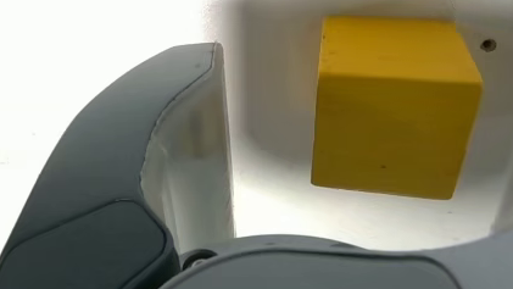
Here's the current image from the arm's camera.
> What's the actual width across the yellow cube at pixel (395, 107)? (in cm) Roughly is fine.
4 cm.
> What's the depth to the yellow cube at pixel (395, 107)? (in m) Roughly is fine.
0.12 m.
